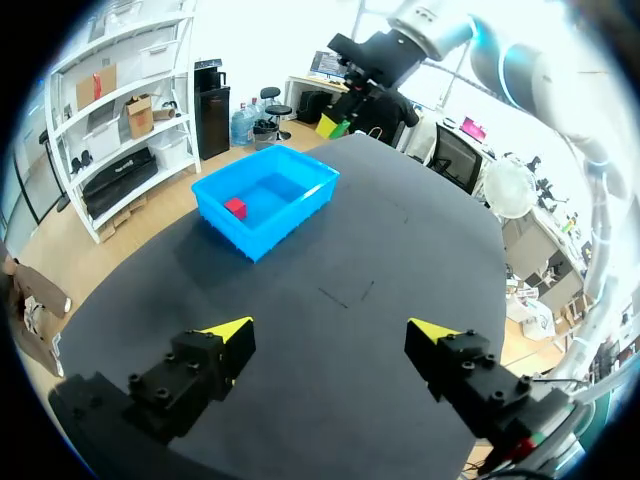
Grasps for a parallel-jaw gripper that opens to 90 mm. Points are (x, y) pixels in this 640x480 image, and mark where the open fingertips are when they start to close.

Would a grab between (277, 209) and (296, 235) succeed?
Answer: Yes

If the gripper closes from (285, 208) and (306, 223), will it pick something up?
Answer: Yes

